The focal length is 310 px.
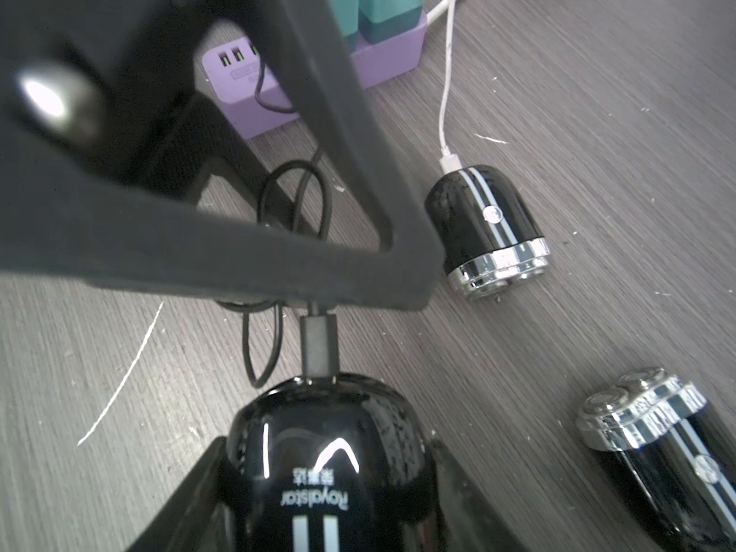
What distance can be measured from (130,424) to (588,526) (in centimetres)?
23.8

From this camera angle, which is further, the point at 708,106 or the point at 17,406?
the point at 708,106

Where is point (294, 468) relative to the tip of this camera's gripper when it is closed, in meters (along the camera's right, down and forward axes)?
(-0.009, -0.012, -0.028)

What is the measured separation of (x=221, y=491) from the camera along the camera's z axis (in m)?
0.070

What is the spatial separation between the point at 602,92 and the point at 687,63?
80 millimetres

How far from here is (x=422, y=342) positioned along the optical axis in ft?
0.596

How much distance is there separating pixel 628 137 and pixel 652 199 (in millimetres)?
48

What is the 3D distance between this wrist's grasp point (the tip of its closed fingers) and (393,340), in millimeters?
90

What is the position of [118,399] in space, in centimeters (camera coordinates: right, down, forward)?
(-13.7, 6.3, 15.9)

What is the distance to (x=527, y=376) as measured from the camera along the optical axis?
0.180 meters

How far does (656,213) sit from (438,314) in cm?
16.4

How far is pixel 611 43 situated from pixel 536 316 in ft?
0.782

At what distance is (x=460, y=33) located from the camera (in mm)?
266

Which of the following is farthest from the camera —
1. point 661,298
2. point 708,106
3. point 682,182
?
point 708,106

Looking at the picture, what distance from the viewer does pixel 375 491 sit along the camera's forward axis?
0.221 feet

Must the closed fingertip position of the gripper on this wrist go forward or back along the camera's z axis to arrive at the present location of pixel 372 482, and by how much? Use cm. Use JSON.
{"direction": "back", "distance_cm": 2.7}

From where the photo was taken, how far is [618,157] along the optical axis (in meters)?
0.234

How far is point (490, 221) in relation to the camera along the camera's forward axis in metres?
0.171

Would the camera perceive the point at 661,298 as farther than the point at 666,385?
Yes

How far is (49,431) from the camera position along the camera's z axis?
0.495ft

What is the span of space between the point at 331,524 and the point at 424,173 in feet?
0.654

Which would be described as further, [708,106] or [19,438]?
[708,106]

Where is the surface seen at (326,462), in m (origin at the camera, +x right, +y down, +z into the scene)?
(-0.009, 0.038, 0.067)

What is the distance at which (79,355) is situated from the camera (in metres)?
0.164

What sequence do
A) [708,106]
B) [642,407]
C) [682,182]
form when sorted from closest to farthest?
[642,407] < [682,182] < [708,106]

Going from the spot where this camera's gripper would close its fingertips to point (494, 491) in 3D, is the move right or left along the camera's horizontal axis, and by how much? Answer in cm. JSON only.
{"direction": "right", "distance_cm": 7.0}

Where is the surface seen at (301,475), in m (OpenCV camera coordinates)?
(-0.015, 0.040, 0.066)
